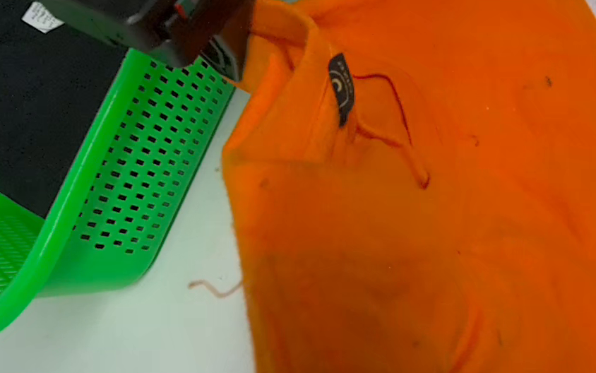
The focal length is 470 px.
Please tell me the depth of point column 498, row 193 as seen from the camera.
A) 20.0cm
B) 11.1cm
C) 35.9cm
A)

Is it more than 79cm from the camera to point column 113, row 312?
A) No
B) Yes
A)

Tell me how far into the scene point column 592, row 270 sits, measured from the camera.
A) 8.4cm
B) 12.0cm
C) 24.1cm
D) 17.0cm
D)

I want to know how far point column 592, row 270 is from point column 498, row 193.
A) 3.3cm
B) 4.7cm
B)

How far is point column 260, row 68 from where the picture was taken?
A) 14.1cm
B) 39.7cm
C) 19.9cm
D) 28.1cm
C)

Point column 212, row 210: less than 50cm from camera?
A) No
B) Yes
B)

